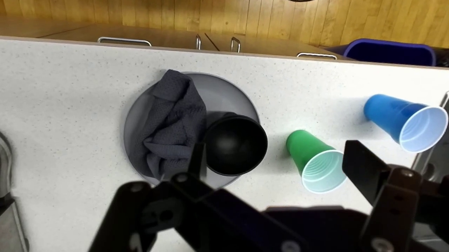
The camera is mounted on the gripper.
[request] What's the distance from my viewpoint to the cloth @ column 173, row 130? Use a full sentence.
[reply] The distance from the camera to the cloth @ column 173, row 130 is 44.4 cm.
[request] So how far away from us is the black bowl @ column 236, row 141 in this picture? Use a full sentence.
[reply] The black bowl @ column 236, row 141 is at a depth of 49.8 cm.
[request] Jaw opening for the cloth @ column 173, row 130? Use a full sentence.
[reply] The true width of the cloth @ column 173, row 130 is 9.7 cm.
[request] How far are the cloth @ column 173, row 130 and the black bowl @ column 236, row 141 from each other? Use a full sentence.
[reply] distance from the cloth @ column 173, row 130 to the black bowl @ column 236, row 141 is roughly 12.5 cm
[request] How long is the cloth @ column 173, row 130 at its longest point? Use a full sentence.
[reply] Tip to tip, the cloth @ column 173, row 130 measures about 19.6 cm.
